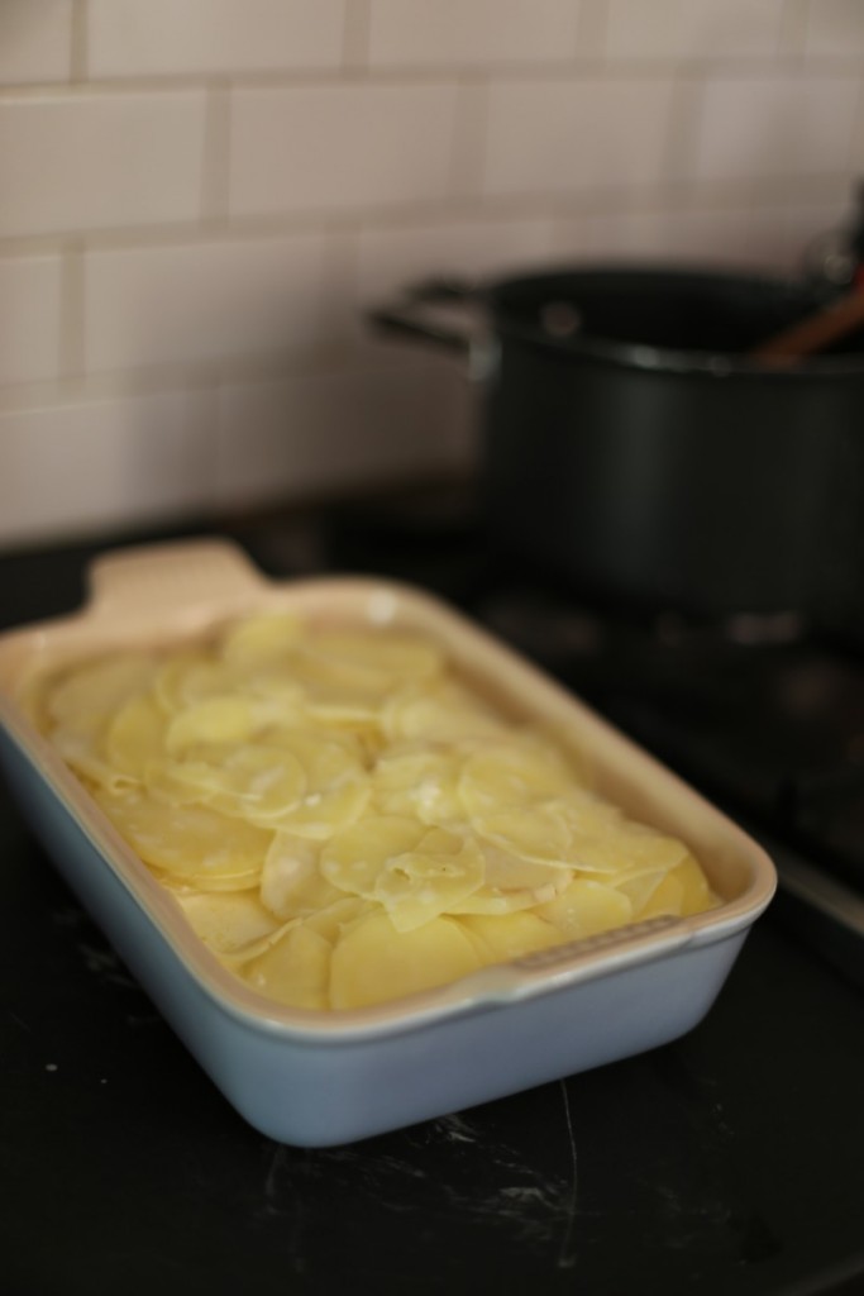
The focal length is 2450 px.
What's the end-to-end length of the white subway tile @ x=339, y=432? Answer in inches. I make the white subway tile @ x=339, y=432 about 5.3 inches.
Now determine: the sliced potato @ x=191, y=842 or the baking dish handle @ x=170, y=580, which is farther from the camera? The baking dish handle, it's more distant.
